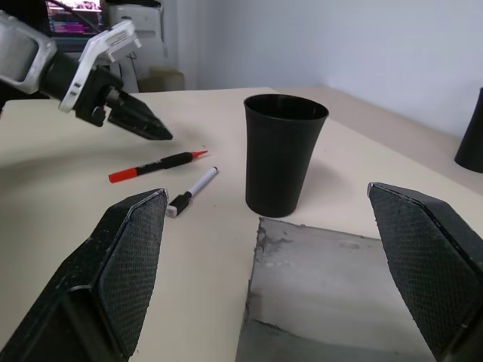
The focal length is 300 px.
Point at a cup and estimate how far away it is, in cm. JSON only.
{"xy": [284, 124], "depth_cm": 26.0}
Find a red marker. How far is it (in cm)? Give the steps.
Location: (185, 157)
Edge pixels: (109, 180), (207, 151)
Span in the image = sqrt((207 - 109)^2 + (180 - 151)^2) = 102 px
Real span ≈ 13.8 cm
Depth = focal length * real span / span in the image = 300 * 13.8 / 102 = 40.6 cm
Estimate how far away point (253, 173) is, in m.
0.31
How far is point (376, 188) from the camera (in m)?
0.10
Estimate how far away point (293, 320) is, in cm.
22.1
